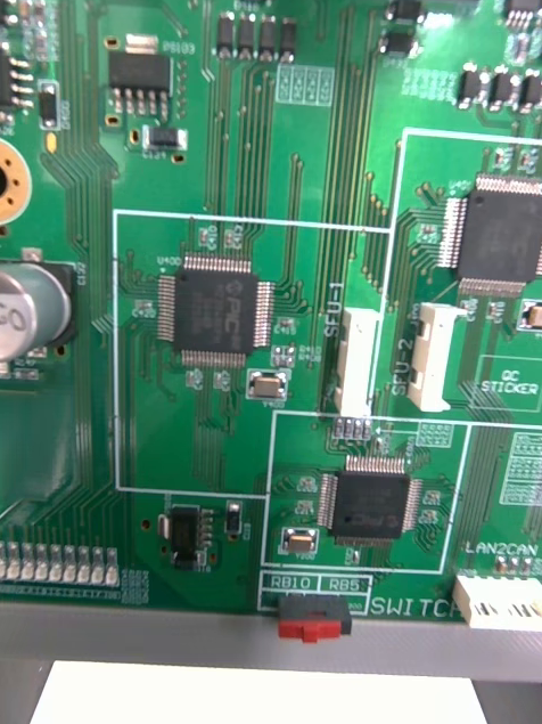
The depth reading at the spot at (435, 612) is 67 millimeters.
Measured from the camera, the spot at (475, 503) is 63 millimeters away.
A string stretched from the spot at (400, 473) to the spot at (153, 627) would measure 44 millimeters.
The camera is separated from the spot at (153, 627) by 67 millimeters.
